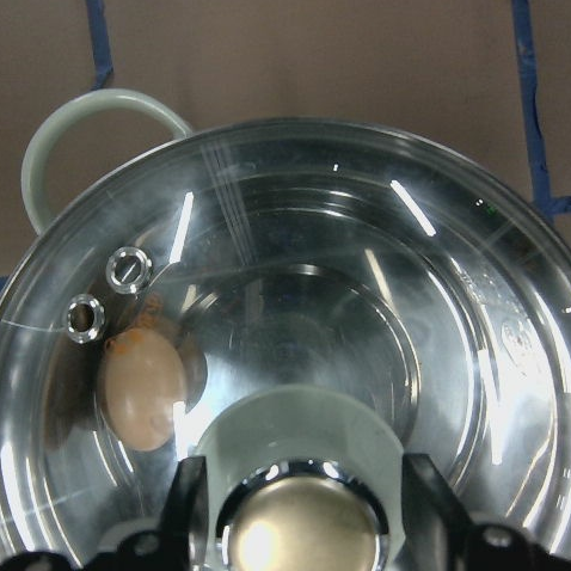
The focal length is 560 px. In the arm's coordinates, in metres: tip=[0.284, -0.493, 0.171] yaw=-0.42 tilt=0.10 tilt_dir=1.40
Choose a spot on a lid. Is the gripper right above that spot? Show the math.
Lid: at (284, 261)
Going straight down, the gripper lands at: (302, 484)
Offset right in the picture ≈ -0.003 m
Offset up in the picture ≈ 0.068 m
Picture right, in the arm's axes = (cos(yaw), sin(yaw)) = (cos(-0.42), sin(-0.42)) = (0.913, -0.408)
Picture up, in the arm's axes = (-sin(yaw), cos(yaw)) = (0.408, 0.913)
Move = offset right × picture right + offset up × picture up = -0.003 × (0.913, -0.408) + 0.068 × (0.408, 0.913) = (0.025, 0.063) m
New position = tip + move = (0.284, -0.493) + (0.025, 0.063) = (0.309, -0.430) m
Distance to move = √(0.025² + 0.063²) = 0.068 m
Lined up (within 0.02 m)? 0.068 ≥ 0.02, so no
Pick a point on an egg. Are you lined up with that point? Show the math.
Egg: at (143, 380)
Going straight down, the gripper lands at: (302, 484)
Offset right in the picture ≈ -0.069 m
Offset up in the picture ≈ 0.013 m
Picture right, in the arm's axes = (cos(yaw), sin(yaw)) = (cos(-0.42), sin(-0.42)) = (0.913, -0.408)
Picture up, in the arm's axes = (-sin(yaw), cos(yaw)) = (0.408, 0.913)
Move = offset right × picture right + offset up × picture up = -0.069 × (0.913, -0.408) + 0.013 × (0.408, 0.913) = (-0.058, 0.040) m
New position = tip + move = (0.284, -0.493) + (-0.058, 0.040) = (0.226, -0.453) m
Distance to move = √((-0.058)² + 0.040²) = 0.070 m
Lined up (within 0.02 m)? 0.070 ≥ 0.02, so no
